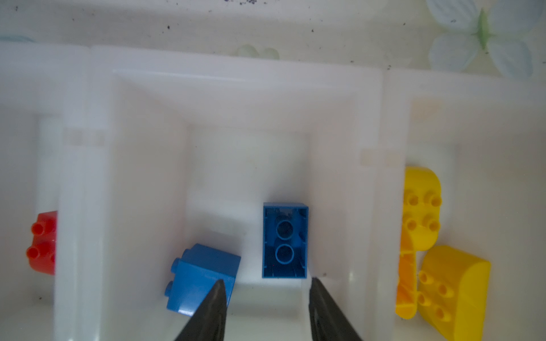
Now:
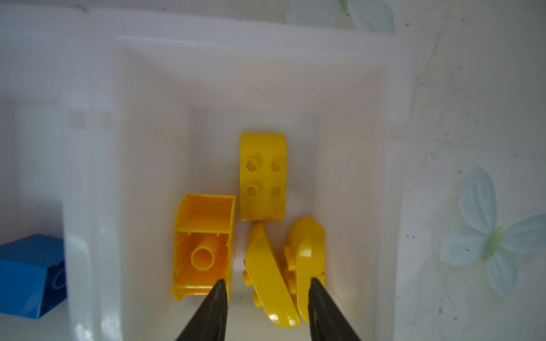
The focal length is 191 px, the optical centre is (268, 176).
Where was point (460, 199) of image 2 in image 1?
out of view
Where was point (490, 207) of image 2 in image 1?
out of view
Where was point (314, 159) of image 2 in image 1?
[456, 192]
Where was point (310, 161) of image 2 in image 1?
[451, 194]
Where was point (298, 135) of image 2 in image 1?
[440, 168]
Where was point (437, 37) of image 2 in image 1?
out of view
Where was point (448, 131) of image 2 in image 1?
out of view
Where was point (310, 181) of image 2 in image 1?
[450, 214]
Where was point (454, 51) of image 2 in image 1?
out of view
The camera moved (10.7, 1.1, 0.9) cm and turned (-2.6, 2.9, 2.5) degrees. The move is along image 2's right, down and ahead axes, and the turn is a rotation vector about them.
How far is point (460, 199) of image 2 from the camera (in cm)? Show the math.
Same point in image 1: out of view, so can't triangulate
Estimated depth ≈ 17.2 cm
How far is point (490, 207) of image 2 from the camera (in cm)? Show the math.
Same point in image 1: out of view, so can't triangulate
Estimated depth ≈ 17.7 cm
